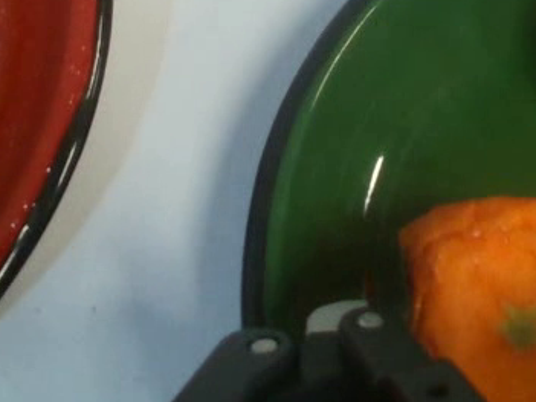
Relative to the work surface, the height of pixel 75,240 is 0.0 cm.
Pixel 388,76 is 1.7 cm above the work surface.
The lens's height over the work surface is 23.6 cm.
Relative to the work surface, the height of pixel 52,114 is 3.4 cm.
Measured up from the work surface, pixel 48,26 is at 2.4 cm.
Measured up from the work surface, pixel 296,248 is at 2.4 cm.
